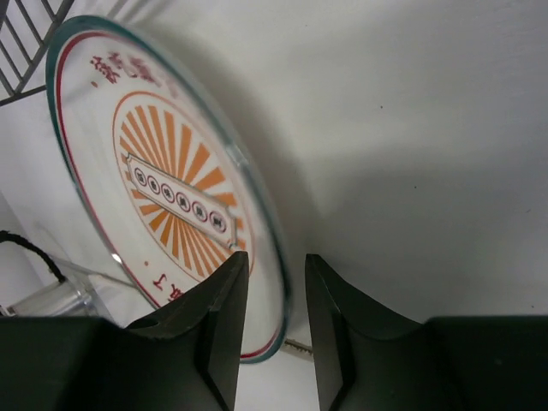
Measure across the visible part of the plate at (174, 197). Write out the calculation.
Actual size ≈ 19.2 cm
Opposite edges: (75, 17), (265, 359)
Size in pixels = √((265 − 75)² + (359 − 17)²) = 391 px
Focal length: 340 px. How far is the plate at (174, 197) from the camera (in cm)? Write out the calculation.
Distance = focal length × actual size / size in pixels = 340 × 19.2 / 391 = 16.7 cm
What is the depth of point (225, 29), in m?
0.121
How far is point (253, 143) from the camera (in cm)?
13.7
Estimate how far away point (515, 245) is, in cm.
9.2
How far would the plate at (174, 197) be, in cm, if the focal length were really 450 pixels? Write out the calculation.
Distance = focal length × actual size / size in pixels = 450 × 19.2 / 391 = 22.1 cm
